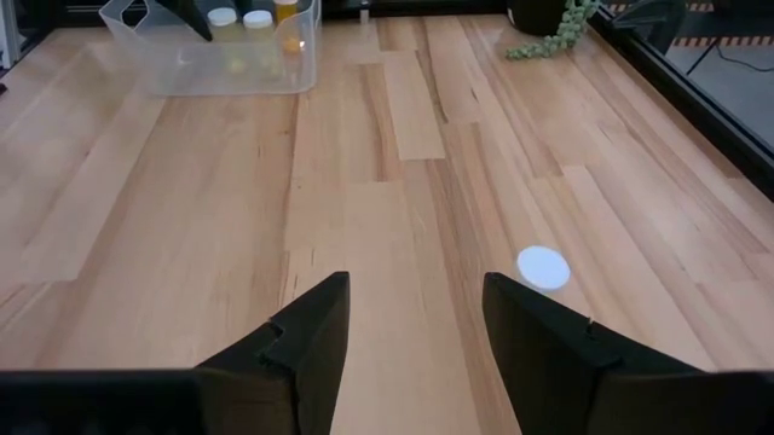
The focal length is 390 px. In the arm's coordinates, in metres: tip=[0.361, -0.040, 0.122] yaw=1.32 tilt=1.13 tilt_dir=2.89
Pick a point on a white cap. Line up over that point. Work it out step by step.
White cap: at (221, 17)
Spot straight below the gripper: (403, 430)
Error right in the picture ≈ -0.174 m
Error up in the picture ≈ 0.353 m
Picture right, in the arm's axes = (cos(yaw), sin(yaw)) = (cos(1.32), sin(1.32)) = (0.248, 0.969)
Picture up, in the arm's axes = (-sin(yaw), cos(yaw)) = (-0.969, 0.248)
Move = error right × picture right + error up × picture up = -0.174 × (0.248, 0.969) + 0.353 × (-0.969, 0.248) = (-0.385, -0.081) m
Target = tip + move = (0.361, -0.040) + (-0.385, -0.081) = (-0.024, -0.121) m
Distance to move = √((-0.385)² + (-0.081)²) = 0.393 m
Already lined up (within 0.02 m)? 0.393 ≥ 0.02, so no
